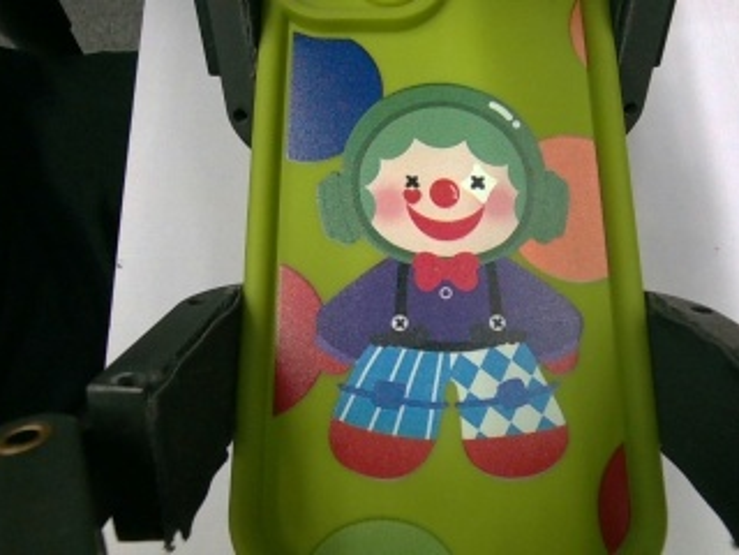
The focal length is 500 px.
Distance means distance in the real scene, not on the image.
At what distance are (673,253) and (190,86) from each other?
8.92 inches

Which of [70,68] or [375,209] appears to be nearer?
[375,209]

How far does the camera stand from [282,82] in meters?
0.090

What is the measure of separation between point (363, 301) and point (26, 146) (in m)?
0.302

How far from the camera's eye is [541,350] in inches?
3.05

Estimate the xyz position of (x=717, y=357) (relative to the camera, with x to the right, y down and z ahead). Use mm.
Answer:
(46, 10, 64)

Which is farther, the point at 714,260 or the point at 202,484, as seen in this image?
the point at 714,260

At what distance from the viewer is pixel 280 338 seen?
80 millimetres

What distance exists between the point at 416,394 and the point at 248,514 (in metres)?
0.030

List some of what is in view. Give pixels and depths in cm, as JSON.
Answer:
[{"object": "case", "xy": [444, 287], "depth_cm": 8.0}]

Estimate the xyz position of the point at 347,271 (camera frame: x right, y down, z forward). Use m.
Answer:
(-0.003, -0.001, 0.082)

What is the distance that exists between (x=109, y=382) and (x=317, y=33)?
0.070m

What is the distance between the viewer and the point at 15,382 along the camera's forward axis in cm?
27.3

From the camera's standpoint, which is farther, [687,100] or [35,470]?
[687,100]

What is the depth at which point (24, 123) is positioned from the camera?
0.300m

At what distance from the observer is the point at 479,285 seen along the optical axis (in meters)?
0.080

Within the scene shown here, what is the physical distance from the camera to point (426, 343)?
0.258ft

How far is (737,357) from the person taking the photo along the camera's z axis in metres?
0.061
